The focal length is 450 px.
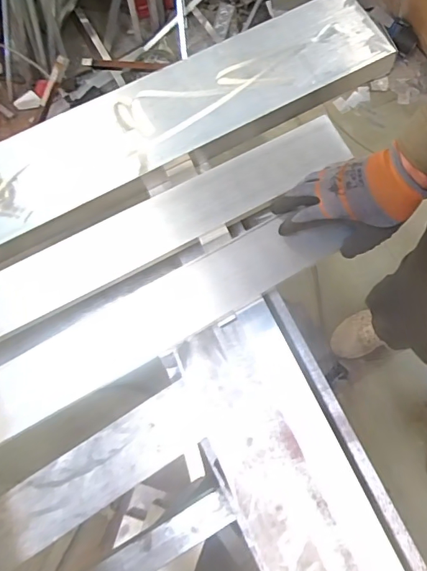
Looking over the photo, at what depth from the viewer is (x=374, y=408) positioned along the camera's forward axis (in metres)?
1.314

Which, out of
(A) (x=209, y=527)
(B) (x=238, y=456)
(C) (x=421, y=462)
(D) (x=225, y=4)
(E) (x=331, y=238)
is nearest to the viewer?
(E) (x=331, y=238)

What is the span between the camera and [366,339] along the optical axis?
1271 millimetres

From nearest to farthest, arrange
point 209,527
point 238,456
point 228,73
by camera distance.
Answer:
point 228,73
point 238,456
point 209,527

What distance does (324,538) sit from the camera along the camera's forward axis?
1.880 ft

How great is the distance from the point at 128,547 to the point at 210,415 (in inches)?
13.13

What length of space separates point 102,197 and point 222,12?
1224 millimetres

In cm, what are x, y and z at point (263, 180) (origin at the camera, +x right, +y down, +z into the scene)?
(6.9, -14.3, 59.4)

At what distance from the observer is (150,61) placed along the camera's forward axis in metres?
1.475

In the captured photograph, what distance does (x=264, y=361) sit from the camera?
61.0cm

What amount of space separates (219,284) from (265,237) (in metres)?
0.082

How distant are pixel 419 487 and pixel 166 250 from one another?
40.61 inches

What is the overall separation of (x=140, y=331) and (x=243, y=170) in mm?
241

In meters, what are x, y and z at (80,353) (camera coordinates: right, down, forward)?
(-0.151, 0.071, 0.597)

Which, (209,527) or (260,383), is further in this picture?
(209,527)

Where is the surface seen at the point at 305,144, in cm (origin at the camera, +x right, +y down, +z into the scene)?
(12.7, -19.6, 59.3)

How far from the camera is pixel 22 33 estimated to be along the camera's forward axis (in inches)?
56.84

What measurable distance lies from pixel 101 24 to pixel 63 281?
141.1 centimetres

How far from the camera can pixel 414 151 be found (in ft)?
1.424

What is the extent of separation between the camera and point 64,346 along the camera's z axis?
1.972 ft

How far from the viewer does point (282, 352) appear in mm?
608

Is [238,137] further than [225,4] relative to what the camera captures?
No
